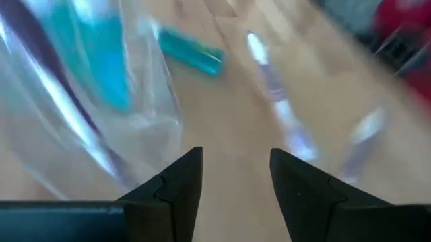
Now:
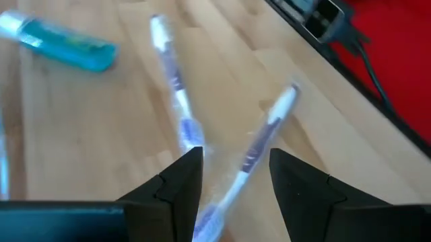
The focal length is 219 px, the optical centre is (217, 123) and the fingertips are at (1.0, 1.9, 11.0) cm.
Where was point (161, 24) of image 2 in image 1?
[259, 40]
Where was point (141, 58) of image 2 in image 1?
[244, 68]
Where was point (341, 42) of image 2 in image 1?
[413, 70]
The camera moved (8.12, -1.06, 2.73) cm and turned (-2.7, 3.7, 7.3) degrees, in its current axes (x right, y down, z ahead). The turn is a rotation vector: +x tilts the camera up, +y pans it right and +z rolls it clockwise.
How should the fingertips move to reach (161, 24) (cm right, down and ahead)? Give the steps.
Same point in image 1: (259, 40)
Lens distortion: small
Without the rotation = (259, 40) rotated by (2.7, -3.7, -7.3) degrees = (234, 25)
Parallax in x = 234 − 161 = 73 px
Pixels from centre = 234 − 217 = 17 px
Depth = (focal length × move right − pixels from centre × move ahead) ÷ parallax = (219 × 8.12 − 17 × 2.73) ÷ 73 = (1778.28 − 46.41) ÷ 73 = 1731.87 ÷ 73 = 23.7 cm
Right of the camera = (x − centre x) × depth ÷ focal length = (161 − 217) × 23.7 ÷ 219 = -6.1 cm
Down from the camera = (y − centre y) × depth ÷ focal length = (24 − 123) × 23.7 ÷ 219 = -10.7 cm
From the fingertips = (right, down, depth) − fingertips = (-6.1, -10.7, 23.7) − (1.0, 1.9, 11.0) = (-7.1, -12.6, 12.7) cm
Would the fingertips close on that exact spot? no
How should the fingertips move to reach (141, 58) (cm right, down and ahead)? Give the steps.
Same point in image 1: (244, 68)
Lens distortion: small
Without the rotation = (244, 68) rotated by (2.7, -3.7, -7.3) degrees = (222, 55)
Parallax in x = 222 − 141 = 81 px
Pixels from centre = 222 − 217 = 5 px
Depth = (focal length × move right − pixels from centre × move ahead) ÷ parallax = (219 × 8.12 − 5 × 2.73) ÷ 81 = (1778.28 − 13.65) ÷ 81 = 1764.63 ÷ 81 = 21.8 cm
Right of the camera = (x − centre x) × depth ÷ focal length = (141 − 217) × 21.8 ÷ 219 = -7.6 cm
Down from the camera = (y − centre y) × depth ÷ focal length = (58 − 123) × 21.8 ÷ 219 = -6.5 cm
From the fingertips = (right, down, depth) − fingertips = (-7.6, -6.5, 21.8) − (1.0, 1.9, 11.0) = (-8.6, -8.4, 10.8) cm
Would the fingertips close on that exact spot? no
